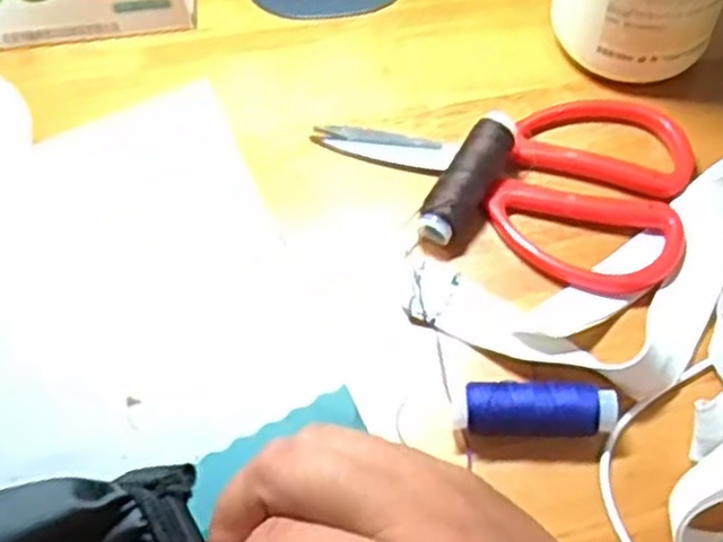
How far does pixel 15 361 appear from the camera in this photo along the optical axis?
28.1 centimetres

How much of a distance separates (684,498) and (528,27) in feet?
0.77

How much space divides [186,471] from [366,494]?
6.6 cm

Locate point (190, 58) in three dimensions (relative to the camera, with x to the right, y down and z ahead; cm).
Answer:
(-7.9, -9.9, 41.5)

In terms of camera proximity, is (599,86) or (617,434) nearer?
(617,434)

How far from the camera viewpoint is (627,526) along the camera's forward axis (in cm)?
30.6

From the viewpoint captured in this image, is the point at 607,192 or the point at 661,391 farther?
the point at 607,192

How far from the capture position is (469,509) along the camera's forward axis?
0.23 metres

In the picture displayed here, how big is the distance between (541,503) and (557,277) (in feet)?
0.30

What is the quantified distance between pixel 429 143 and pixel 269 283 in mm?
115

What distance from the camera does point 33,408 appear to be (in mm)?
282

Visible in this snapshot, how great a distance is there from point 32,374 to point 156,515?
0.06 metres

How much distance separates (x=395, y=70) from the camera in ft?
1.34

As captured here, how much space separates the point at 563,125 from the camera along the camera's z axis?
384 millimetres

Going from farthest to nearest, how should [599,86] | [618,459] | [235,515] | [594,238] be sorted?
[599,86] → [594,238] → [618,459] → [235,515]

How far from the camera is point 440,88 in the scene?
1.332 feet

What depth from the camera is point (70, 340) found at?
0.29 meters

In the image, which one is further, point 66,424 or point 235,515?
point 66,424

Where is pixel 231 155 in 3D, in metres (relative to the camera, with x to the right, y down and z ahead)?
(-0.043, -0.038, 0.295)

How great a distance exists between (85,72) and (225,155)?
6.08 inches

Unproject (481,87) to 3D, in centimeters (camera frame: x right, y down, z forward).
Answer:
(5.6, -8.6, 40.6)

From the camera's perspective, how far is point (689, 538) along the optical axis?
293 millimetres

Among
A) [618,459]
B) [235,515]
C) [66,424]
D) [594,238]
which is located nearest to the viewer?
[235,515]
